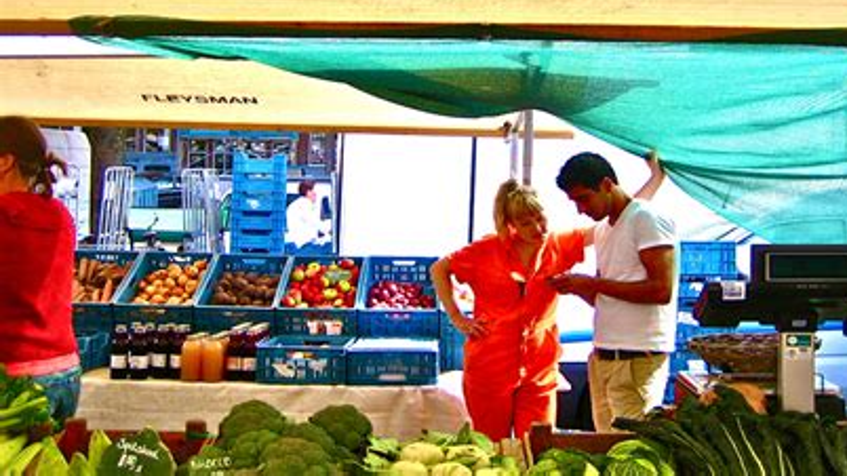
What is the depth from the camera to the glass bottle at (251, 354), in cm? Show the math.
Edge pixels: (261, 322), (245, 378)
Physical span parallel to the image plane ≈ 34.0 cm
Span in pixels = √((261 − 245)² + (378 − 322)²) = 58 px
Focal length ≈ 990 px
Depth = focal length × physical span / span in pixels = 990 × 34.0 / 58 = 580.3 cm
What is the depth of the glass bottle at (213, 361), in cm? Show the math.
Edge pixels: (216, 334), (212, 382)
Physical span parallel to the image plane ≈ 27.8 cm
Span in pixels = √((216 − 212)² + (382 − 334)²) = 48 px
Depth = focal length × physical span / span in pixels = 990 × 27.8 / 48 = 573.4 cm
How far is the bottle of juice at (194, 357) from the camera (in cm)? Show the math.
Edge pixels: (194, 334), (189, 381)
Physical span parallel to the image plane ≈ 27.4 cm
Span in pixels = √((194 − 189)² + (381 − 334)²) = 47 px
Depth = focal length × physical span / span in pixels = 990 × 27.4 / 47 = 577.1 cm
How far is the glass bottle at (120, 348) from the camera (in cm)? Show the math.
Edge pixels: (120, 323), (117, 379)
Physical span parallel to the image plane ≈ 32.5 cm
Span in pixels = √((120 − 117)² + (379 − 323)²) = 56 px
Depth = focal length × physical span / span in pixels = 990 × 32.5 / 56 = 574.6 cm
